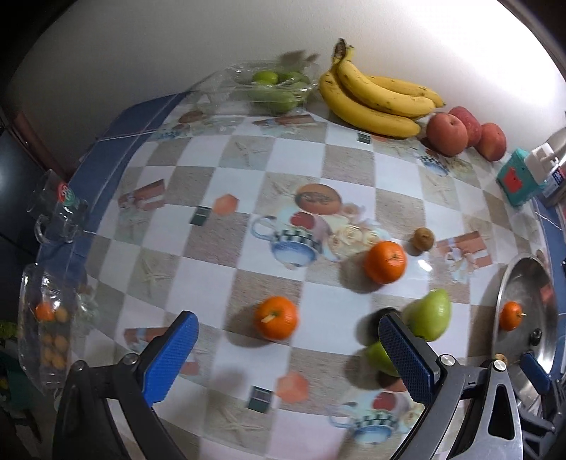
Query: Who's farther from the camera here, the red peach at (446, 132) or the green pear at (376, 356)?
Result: The red peach.
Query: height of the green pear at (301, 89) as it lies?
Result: Approximately 4.5 cm.
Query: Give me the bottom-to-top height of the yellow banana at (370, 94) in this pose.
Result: Approximately 7.7 cm.
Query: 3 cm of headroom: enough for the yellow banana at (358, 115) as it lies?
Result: No.
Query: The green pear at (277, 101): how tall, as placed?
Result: Approximately 5.0 cm.
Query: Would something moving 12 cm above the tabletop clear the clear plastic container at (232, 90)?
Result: Yes.
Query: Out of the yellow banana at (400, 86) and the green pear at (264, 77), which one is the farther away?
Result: The green pear.
